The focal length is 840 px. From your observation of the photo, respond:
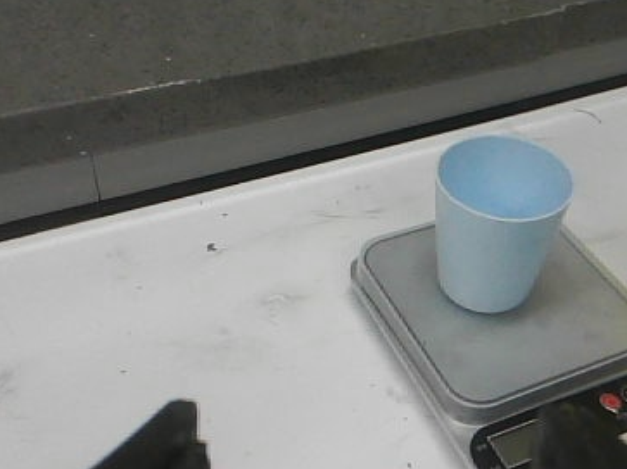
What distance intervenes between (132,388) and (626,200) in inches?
15.23

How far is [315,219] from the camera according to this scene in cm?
61.3

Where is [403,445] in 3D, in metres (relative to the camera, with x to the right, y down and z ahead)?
(0.050, 0.117, 0.463)

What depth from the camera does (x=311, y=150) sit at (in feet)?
2.20

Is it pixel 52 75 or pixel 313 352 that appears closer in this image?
pixel 313 352

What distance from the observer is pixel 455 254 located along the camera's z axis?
463 millimetres

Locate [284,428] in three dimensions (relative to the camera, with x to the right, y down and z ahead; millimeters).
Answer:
(-16, 109, 474)

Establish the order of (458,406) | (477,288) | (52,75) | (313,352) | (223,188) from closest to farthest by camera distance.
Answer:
(458,406) → (477,288) → (313,352) → (52,75) → (223,188)

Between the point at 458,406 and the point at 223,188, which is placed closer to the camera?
the point at 458,406

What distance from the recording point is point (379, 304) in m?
0.51

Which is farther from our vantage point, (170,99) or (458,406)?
(170,99)

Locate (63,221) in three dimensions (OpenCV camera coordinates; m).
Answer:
(-0.176, -0.009, 0.617)

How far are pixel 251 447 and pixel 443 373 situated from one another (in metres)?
0.11

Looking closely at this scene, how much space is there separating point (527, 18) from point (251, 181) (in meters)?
0.25

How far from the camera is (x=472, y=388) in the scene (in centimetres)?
44.7

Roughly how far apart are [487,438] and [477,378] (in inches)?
1.28

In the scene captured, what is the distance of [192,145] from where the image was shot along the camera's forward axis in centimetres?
61.5

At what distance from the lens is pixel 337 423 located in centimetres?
47.5

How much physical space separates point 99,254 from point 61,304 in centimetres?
5.0

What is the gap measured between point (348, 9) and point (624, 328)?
322 mm

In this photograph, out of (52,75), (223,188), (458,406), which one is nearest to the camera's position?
(458,406)

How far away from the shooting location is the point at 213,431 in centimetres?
47.3

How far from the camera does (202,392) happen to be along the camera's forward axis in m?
0.49
